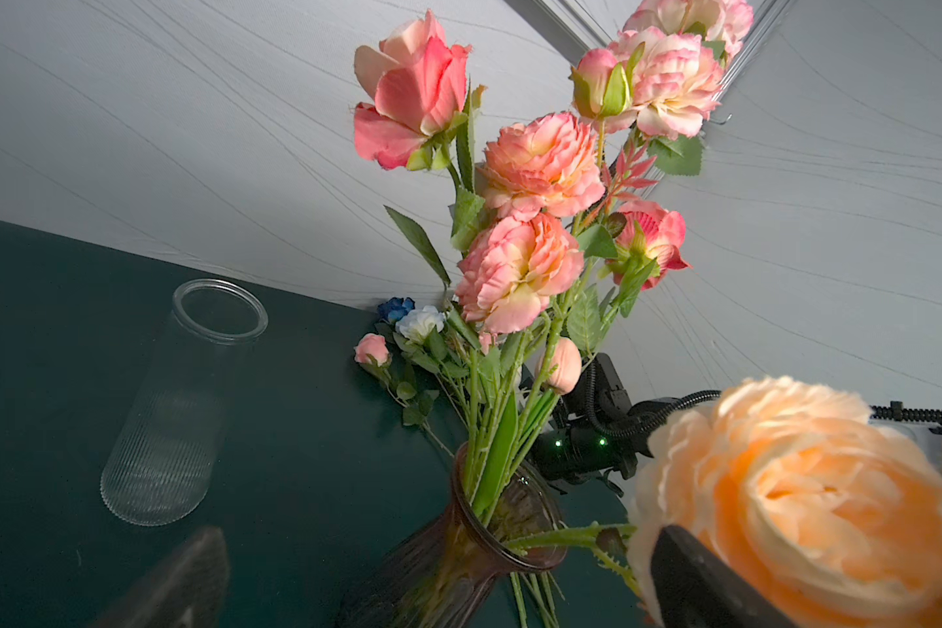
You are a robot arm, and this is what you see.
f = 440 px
Question: If the pink bud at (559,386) and the brown vase were accidentally swapped, on which side of the brown vase would the pink bud then be, left or right?
Answer: left

Question: When the brown vase is pulled away from the pink bud, which side of the brown vase goes first, right or left?
Answer: left

